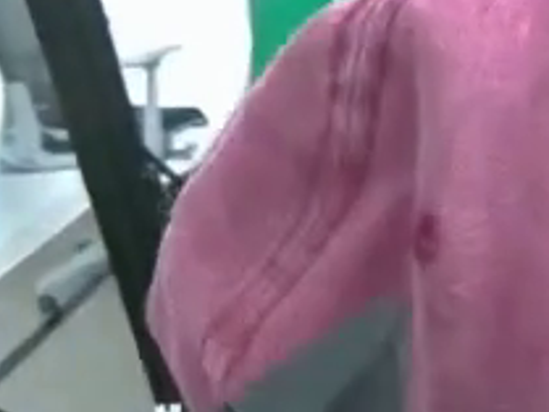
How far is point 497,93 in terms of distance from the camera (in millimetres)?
129

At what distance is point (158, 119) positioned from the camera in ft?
10.140

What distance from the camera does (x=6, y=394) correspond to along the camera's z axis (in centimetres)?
287.5

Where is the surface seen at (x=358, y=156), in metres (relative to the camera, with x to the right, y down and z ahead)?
(0.015, -0.009, 0.147)

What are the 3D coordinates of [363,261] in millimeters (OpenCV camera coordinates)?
(15, 9, 146)

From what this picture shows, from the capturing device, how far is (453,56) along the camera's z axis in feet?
0.432

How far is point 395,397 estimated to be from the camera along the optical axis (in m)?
0.096

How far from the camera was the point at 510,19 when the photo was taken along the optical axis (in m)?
0.130

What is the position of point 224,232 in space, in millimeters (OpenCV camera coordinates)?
(-8, 5, 166)

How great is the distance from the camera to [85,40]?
0.585m

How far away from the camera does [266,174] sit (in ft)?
0.519

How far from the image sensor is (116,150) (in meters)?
0.613
